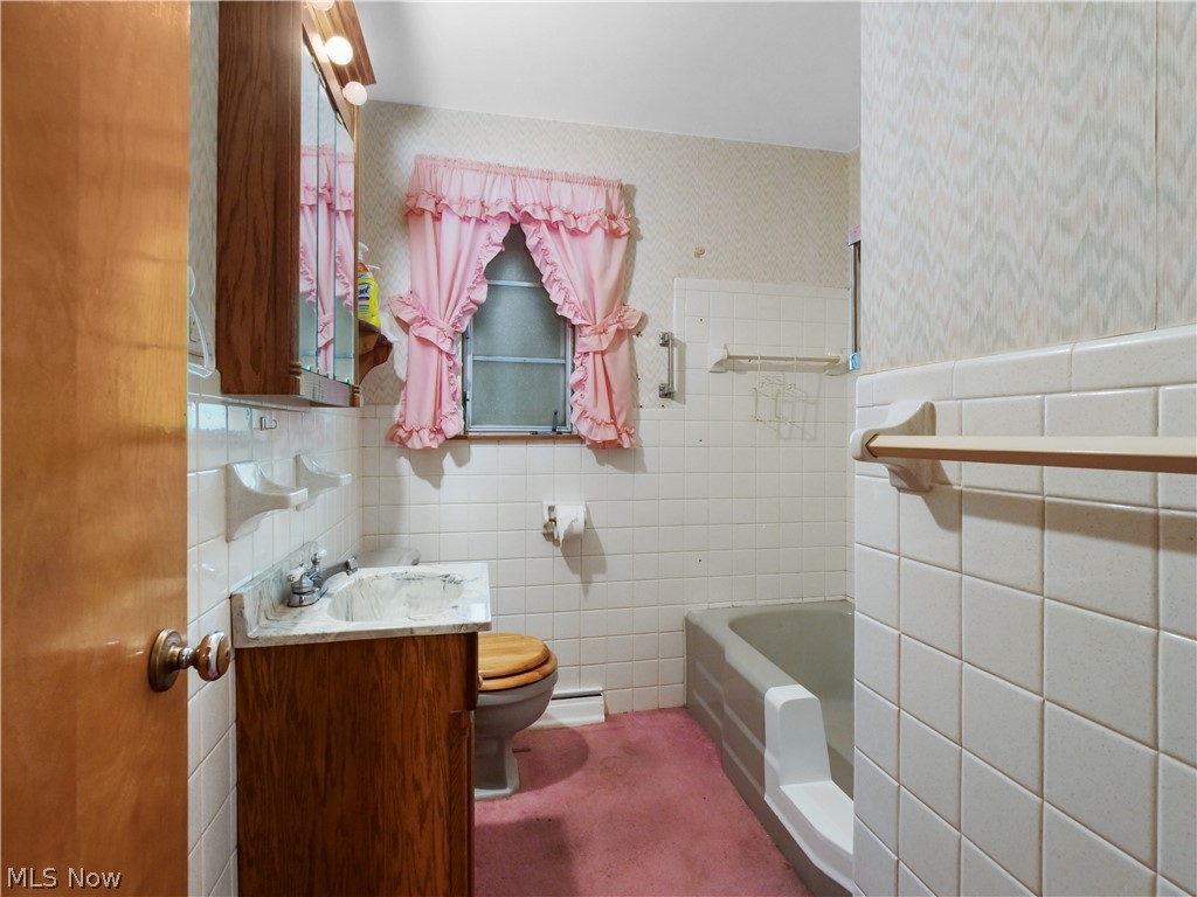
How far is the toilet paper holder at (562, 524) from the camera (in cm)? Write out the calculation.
Edge pixels: (559, 503), (559, 546)
Real span ≈ 16.8 cm
Span in the image = 546 - 503 = 43 px
Focal length ≈ 550 px
Depth = focal length * real span / span in the image = 550 * 16.8 / 43 = 214.9 cm
